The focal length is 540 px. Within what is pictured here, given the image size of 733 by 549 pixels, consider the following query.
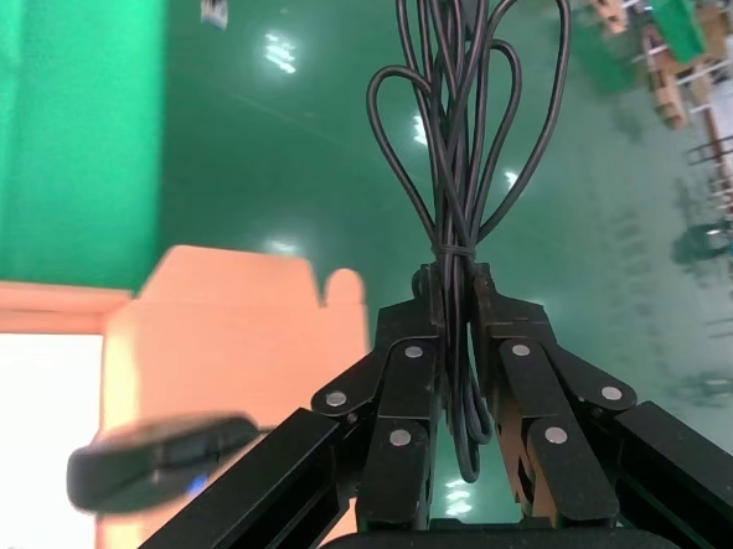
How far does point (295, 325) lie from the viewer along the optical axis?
0.514 metres

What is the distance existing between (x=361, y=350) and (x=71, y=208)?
0.938 ft

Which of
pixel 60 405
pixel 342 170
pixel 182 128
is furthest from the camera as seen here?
pixel 342 170

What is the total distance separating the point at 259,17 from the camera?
2.258 feet

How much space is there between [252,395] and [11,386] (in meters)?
0.167

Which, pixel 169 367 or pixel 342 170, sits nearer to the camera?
pixel 169 367

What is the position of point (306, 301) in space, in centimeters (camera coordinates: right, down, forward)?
(-5.5, 2.6, 52.7)

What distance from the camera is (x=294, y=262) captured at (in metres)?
0.524

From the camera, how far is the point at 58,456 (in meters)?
0.410

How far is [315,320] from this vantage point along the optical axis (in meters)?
0.529

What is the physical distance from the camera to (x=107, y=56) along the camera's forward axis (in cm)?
53.1

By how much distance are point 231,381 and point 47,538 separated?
15.8 centimetres

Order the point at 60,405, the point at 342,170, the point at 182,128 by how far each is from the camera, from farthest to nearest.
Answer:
the point at 342,170, the point at 182,128, the point at 60,405

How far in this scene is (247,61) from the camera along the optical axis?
653mm

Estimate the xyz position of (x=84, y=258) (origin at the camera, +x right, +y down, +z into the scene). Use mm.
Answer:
(-229, -13, 468)

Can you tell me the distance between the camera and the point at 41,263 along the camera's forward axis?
1.459 feet

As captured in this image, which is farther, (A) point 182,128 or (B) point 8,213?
(A) point 182,128

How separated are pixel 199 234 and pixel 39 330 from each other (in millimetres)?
166

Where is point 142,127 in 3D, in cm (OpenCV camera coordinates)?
(-21.1, -14.0, 53.6)

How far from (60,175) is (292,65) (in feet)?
1.110

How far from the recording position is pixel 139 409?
1.351ft
